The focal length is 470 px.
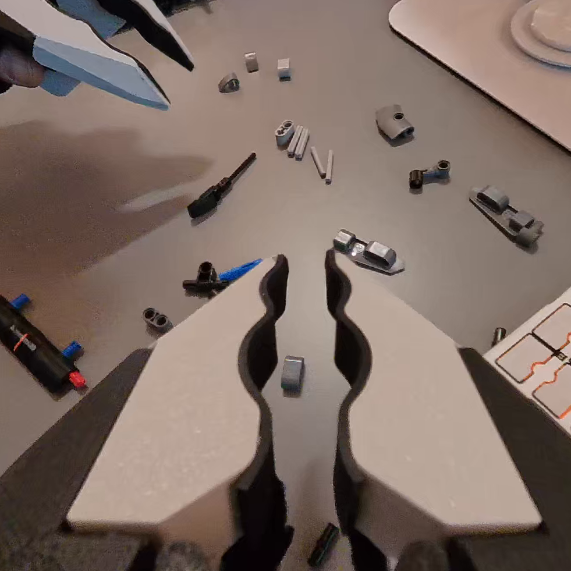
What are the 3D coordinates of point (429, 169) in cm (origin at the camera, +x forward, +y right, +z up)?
(26.2, 8.2, 6.5)

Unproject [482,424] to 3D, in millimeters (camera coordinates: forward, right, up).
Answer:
(76, 33, -23)

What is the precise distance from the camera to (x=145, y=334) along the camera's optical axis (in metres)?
0.237

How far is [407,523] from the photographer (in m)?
0.065

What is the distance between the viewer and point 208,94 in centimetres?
33.9

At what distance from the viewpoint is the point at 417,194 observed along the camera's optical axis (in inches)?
10.27

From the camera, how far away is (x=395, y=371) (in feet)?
0.286

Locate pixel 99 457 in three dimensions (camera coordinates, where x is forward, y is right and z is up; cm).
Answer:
(7.2, -2.8, -2.6)

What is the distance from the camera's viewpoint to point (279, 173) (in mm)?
286

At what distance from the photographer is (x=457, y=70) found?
308 millimetres

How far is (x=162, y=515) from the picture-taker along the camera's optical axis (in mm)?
64

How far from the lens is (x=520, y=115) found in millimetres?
277
